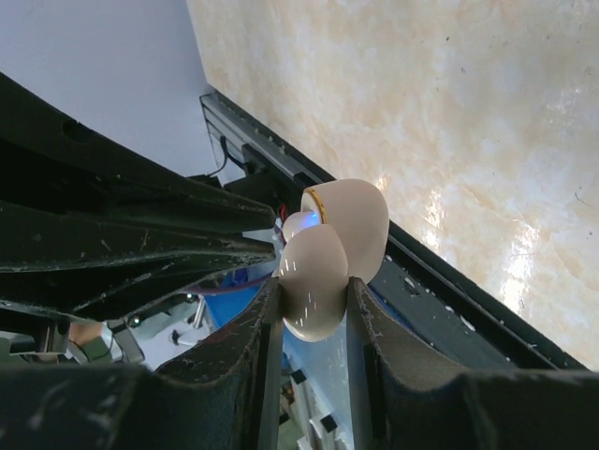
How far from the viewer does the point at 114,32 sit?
64.3 cm

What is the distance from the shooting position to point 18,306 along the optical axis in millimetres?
141

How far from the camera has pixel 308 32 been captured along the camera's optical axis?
1.106ft

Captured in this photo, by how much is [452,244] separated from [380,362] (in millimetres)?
217

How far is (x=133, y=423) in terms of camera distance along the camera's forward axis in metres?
0.036

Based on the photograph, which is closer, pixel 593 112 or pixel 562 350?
pixel 593 112

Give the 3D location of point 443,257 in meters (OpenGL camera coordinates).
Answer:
(0.105, -0.024, -0.287)

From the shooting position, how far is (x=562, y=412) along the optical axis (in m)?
0.031

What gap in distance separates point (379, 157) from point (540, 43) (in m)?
0.152

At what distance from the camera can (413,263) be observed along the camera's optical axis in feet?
1.091

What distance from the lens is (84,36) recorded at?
0.628 m

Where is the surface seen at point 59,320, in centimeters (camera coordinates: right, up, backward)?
(-9.5, -3.8, -16.7)

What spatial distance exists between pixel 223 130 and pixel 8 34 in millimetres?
313

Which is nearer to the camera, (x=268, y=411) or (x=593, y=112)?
(x=268, y=411)

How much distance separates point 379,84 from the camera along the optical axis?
0.913 ft

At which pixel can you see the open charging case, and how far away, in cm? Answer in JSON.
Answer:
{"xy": [347, 221], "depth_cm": 14.0}

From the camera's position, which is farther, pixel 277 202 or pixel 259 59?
pixel 277 202

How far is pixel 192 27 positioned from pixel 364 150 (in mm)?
504
